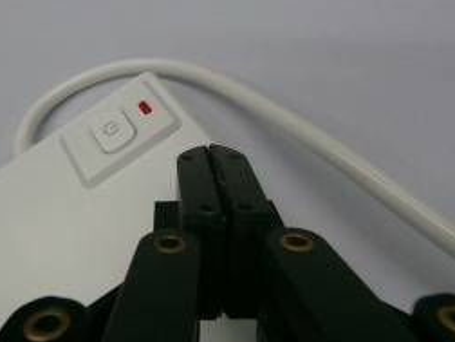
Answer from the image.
- Distance of the power button @ <112, 131> from the lens?
1: 14 centimetres 2: 24 centimetres
- 1
